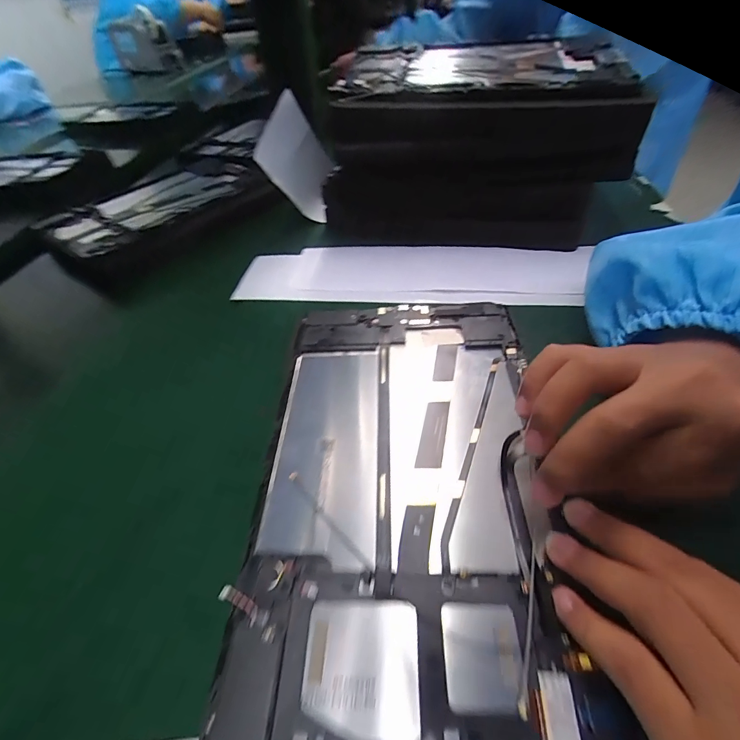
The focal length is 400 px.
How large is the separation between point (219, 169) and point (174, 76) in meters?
1.056

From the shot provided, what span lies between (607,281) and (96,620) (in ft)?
2.176

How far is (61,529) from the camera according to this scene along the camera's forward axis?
0.514 meters

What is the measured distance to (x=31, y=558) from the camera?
1.615 ft

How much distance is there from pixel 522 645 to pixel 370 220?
0.370 metres

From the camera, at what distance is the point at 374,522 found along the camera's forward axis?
182mm

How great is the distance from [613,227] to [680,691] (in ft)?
1.365

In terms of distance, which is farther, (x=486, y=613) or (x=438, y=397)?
(x=438, y=397)

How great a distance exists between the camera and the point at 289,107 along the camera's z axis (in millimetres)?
364

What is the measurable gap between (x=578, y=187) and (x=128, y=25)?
59.19 inches

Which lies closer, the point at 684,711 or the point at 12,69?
the point at 684,711

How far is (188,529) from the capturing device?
0.574 m

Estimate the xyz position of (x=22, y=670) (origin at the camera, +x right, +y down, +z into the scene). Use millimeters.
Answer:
(-393, 339, 449)

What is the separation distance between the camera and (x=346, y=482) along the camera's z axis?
0.198m

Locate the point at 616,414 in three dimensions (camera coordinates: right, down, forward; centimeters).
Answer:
(9.1, 1.6, 14.6)

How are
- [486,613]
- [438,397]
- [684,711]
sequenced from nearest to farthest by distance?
[684,711] → [486,613] → [438,397]

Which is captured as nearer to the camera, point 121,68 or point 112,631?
point 112,631

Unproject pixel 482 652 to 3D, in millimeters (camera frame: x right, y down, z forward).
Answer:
(42, 104, 147)

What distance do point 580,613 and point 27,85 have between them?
1.461 metres

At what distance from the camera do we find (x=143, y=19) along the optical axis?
1.152m

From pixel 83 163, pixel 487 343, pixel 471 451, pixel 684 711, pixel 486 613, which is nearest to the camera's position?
pixel 684 711

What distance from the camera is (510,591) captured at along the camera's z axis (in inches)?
6.27

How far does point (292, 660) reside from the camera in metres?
0.151
